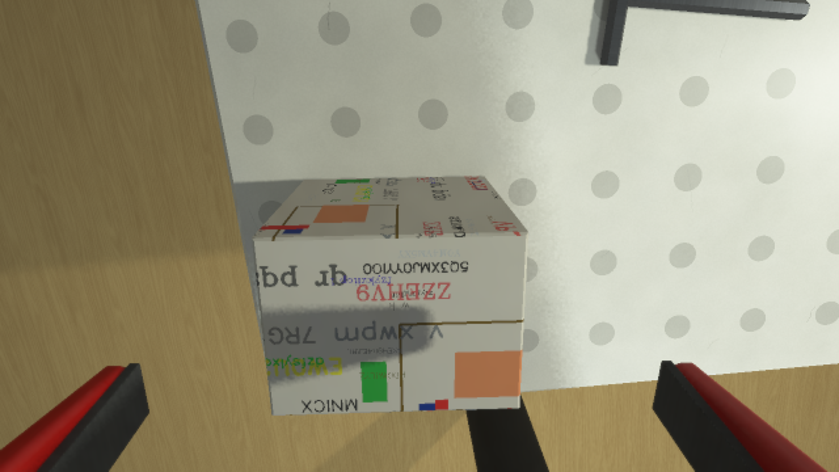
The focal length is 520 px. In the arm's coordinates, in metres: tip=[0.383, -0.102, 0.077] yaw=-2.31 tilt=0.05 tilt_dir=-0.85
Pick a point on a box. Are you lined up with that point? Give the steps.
Box: pixel (392, 296)
Going straight down, the gripper lands at: (403, 311)
Error right in the picture ≈ -0.003 m
Error up in the picture ≈ 0.005 m
Picture right, in the arm's axes = (cos(yaw), sin(yaw)) = (cos(-2.31), sin(-2.31)) = (-0.674, -0.739)
Picture up, in the arm's axes = (-sin(yaw), cos(yaw)) = (0.739, -0.674)
Move = error right * picture right + error up * picture up = -0.003 * (-0.674, -0.739) + 0.005 * (0.739, -0.674) = (0.006, -0.001) m
Target = tip + move = (0.383, -0.102) + (0.006, -0.001) = (0.389, -0.103) m
Distance to move = sqrt(0.006^2 + (-0.001)^2) = 0.006 m
Lined up (within 0.02 m)? 0.006 < 0.02, so yes
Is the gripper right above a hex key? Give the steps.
Hex key: pixel (694, 5)
Going straight down, the gripper lands at: (403, 311)
Error right in the picture ≈ 0.110 m
Error up in the picture ≈ 0.090 m
Picture right, in the arm's axes = (cos(yaw), sin(yaw)) = (cos(-2.31), sin(-2.31)) = (-0.674, -0.739)
Picture up, in the arm's axes = (-sin(yaw), cos(yaw)) = (0.739, -0.674)
Move = error right * picture right + error up * picture up = 0.110 * (-0.674, -0.739) + 0.090 * (0.739, -0.674) = (-0.008, -0.142) m
Target = tip + move = (0.383, -0.102) + (-0.008, -0.142) = (0.375, -0.244) m
Distance to move = sqrt((-0.008)^2 + (-0.142)^2) = 0.142 m
Lined up (within 0.02 m)? 0.142 >= 0.02, so no
